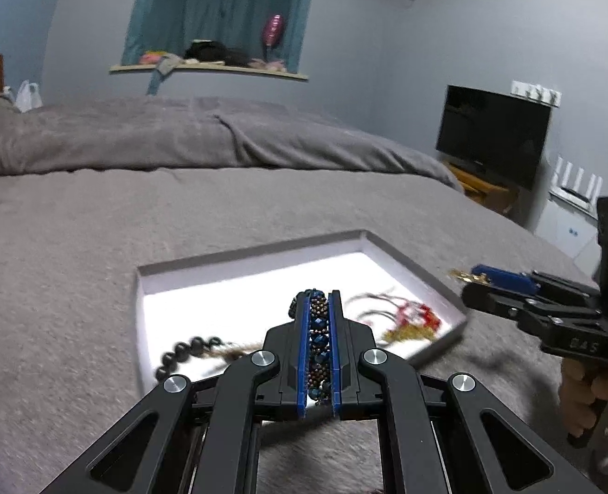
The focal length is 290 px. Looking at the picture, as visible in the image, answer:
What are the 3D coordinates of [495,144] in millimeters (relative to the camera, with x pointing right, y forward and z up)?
(1010, 1199, 533)

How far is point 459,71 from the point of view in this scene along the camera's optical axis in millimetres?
1479

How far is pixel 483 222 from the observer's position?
578 millimetres

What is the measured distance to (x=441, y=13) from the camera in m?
1.441

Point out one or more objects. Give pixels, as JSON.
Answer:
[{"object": "clip", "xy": [462, 275]}]

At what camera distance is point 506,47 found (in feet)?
3.577

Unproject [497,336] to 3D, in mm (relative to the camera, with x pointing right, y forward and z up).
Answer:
(214, 255, -104)

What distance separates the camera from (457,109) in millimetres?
1376

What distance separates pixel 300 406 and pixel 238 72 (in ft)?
7.756

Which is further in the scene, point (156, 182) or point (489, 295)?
point (156, 182)

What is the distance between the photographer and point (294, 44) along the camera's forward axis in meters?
1.938

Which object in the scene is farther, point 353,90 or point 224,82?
point 353,90

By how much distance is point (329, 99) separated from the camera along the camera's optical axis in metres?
2.263

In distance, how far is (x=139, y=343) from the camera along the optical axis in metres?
0.193

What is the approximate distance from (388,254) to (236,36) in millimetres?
2789

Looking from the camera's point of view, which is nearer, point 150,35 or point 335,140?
point 335,140

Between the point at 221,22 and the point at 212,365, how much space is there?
2912 millimetres

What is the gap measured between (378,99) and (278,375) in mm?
2734
